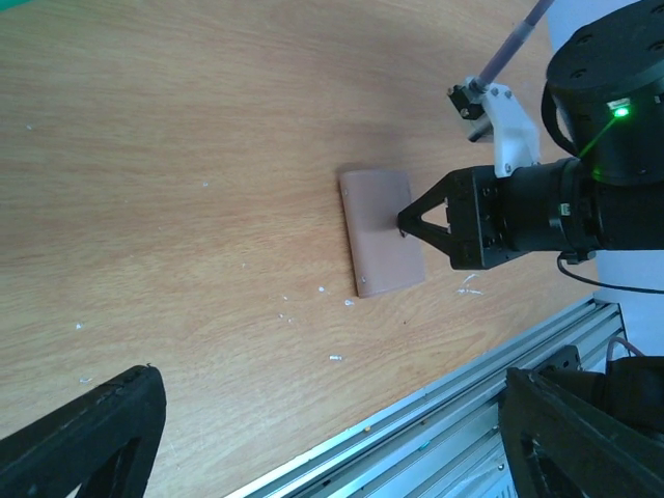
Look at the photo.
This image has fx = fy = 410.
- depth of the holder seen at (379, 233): 35.1 centimeters
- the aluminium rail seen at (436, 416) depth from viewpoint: 38.5 centimeters
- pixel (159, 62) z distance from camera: 26.6 centimeters
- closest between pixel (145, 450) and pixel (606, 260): pixel (145, 450)
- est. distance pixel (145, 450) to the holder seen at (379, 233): 28.2 centimeters
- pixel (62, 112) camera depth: 22.8 centimeters
